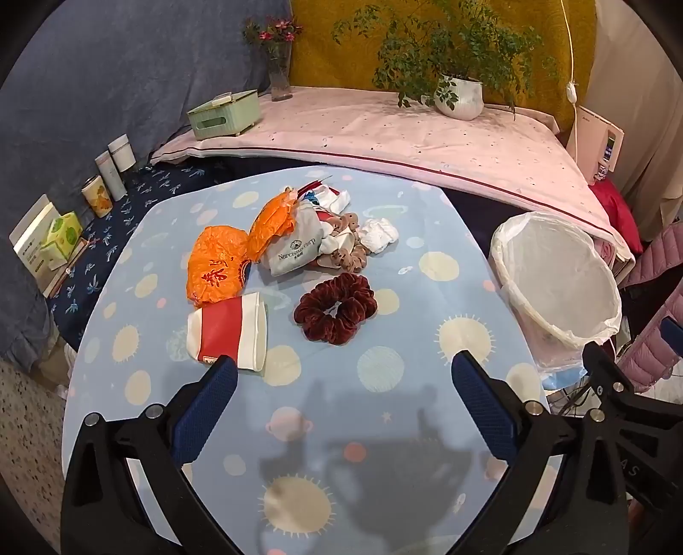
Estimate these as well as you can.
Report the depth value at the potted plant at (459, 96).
The camera is 57.6 centimeters from the potted plant at (459, 96).
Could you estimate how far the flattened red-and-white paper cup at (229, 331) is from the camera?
Roughly 25.1 centimeters.
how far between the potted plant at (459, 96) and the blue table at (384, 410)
That's roughly 79.9 centimeters.
